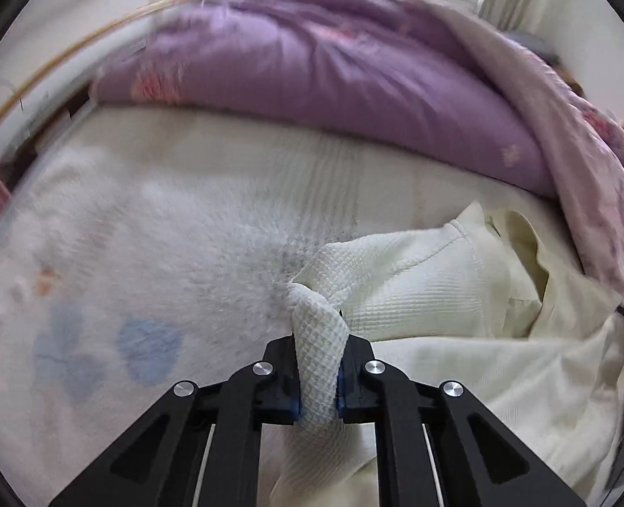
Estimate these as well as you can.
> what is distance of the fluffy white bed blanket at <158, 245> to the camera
17.6 centimetres
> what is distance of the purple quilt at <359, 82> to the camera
22.7 centimetres
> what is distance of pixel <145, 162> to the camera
21.3 centimetres
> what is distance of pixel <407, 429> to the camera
4.8 centimetres
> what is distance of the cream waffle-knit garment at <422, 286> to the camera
15.0 centimetres
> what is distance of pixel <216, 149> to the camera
22.9 centimetres
